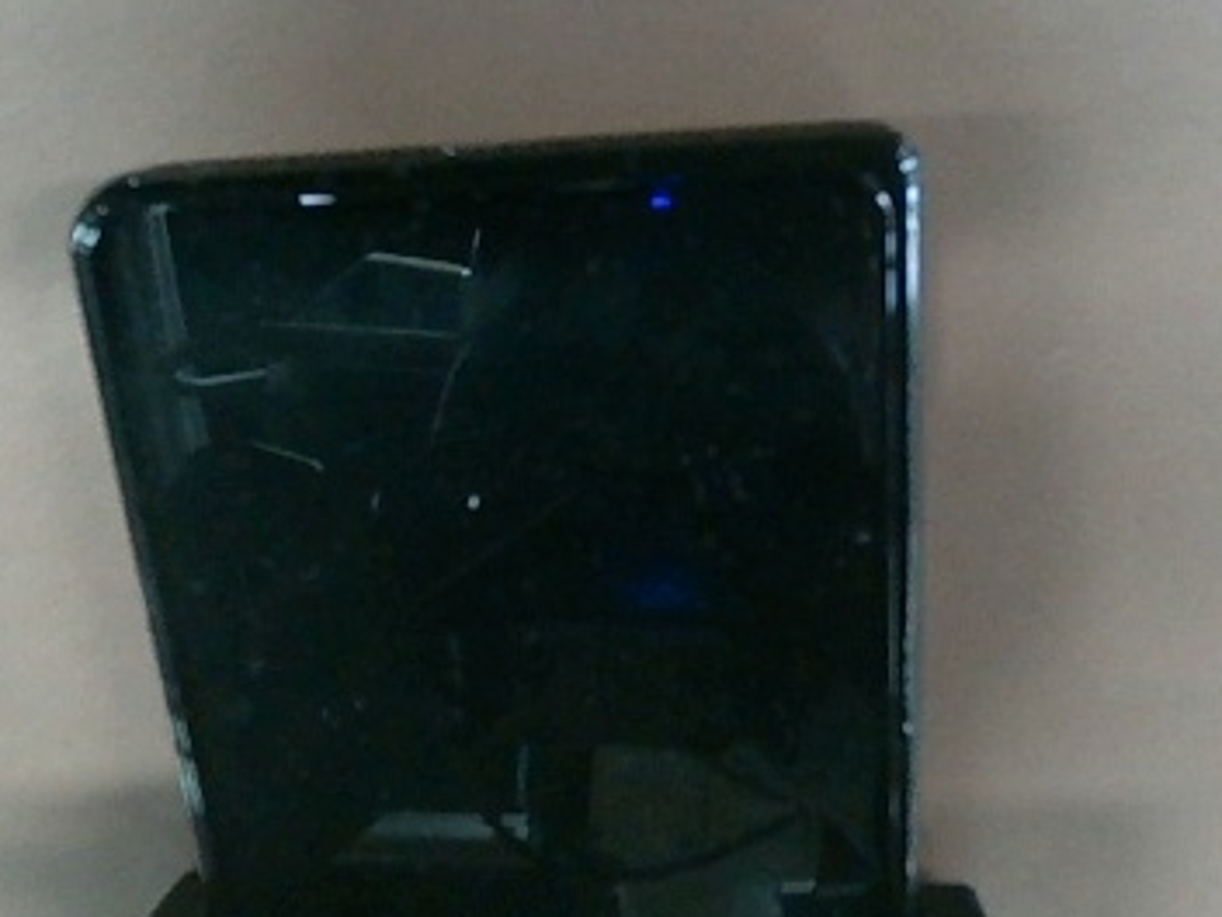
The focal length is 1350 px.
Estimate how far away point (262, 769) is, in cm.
12.1
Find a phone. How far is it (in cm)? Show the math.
Position in the image: (519, 446)
Endpoints: (180, 729), (911, 690)
Size in pixels = sqrt((911 - 180)**2 + (729 - 690)**2) = 732 px
Real size ~ 6.5 cm
Depth = focal length * real size / size in pixels = 1350 * 6.5 / 732 = 12.0 cm
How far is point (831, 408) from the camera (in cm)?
10.9
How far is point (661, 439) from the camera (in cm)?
11.0
